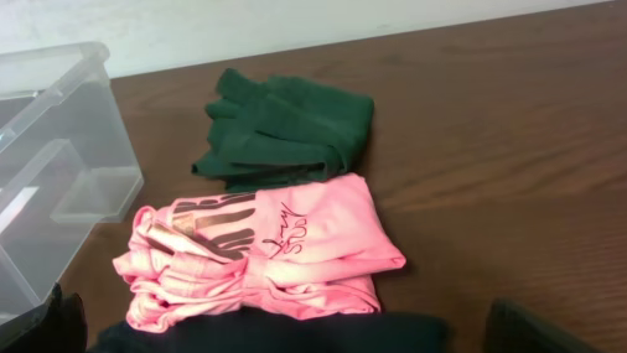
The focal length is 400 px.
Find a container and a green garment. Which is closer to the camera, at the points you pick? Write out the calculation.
Container: pixel (16, 171), depth ≈ 24.4 cm
Green garment: pixel (291, 123), depth ≈ 34.0 cm
Compare the depths: 24.4 < 34.0
Answer: container
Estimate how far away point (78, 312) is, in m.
0.092
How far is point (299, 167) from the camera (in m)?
0.310
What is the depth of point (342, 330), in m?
0.231
